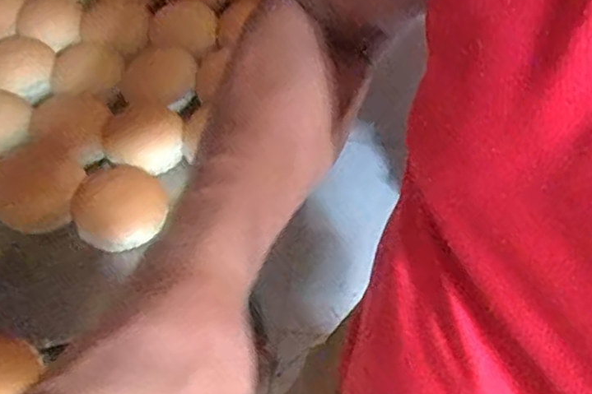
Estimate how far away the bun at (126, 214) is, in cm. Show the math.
Edges: (71, 207), (169, 207)
Physical span ≈ 10.6 cm
Span in pixels = 169 − 71 = 98 px
Focal length ≈ 650 px
Distance = focal length × physical span / span in pixels = 650 × 10.6 / 98 = 70.3 cm
